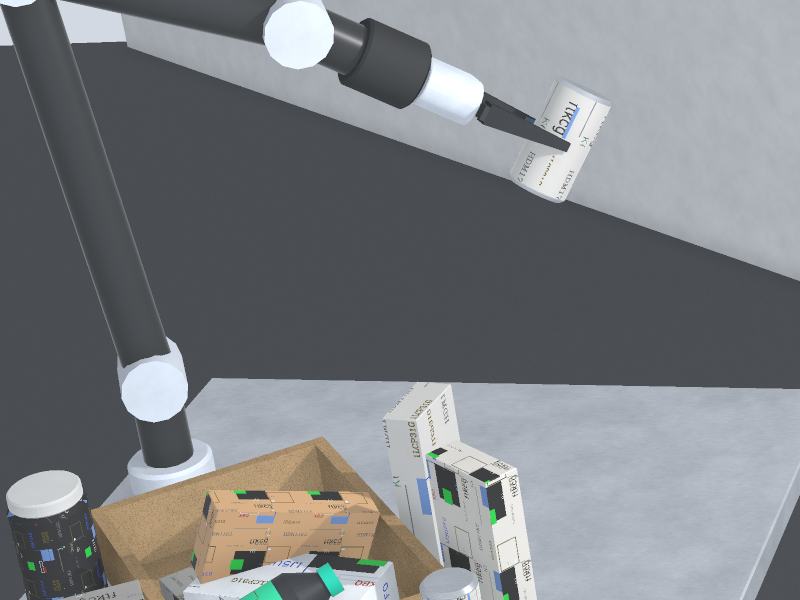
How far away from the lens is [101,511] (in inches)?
107.33

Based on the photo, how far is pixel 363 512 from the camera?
2.594 metres

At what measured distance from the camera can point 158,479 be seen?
9.416 ft

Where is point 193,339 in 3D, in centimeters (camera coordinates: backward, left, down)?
(-559.4, 43.5, 8.3)

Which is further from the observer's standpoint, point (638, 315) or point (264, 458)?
point (638, 315)

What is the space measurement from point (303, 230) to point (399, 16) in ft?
1.976

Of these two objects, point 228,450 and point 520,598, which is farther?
point 228,450

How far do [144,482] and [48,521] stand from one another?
283 mm

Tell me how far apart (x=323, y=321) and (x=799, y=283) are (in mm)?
993

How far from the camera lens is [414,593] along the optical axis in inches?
101.84

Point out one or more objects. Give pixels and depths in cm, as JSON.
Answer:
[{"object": "box", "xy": [279, 528], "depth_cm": 256.8}]

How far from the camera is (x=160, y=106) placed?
276.01 inches

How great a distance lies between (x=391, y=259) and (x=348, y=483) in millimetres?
3130

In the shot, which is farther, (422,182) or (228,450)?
(422,182)

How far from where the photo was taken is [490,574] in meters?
2.508

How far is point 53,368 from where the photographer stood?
5.569 m

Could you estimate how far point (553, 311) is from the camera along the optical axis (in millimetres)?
5443

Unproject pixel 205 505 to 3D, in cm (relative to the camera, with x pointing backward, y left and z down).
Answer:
(-256.6, 18.8, 19.9)
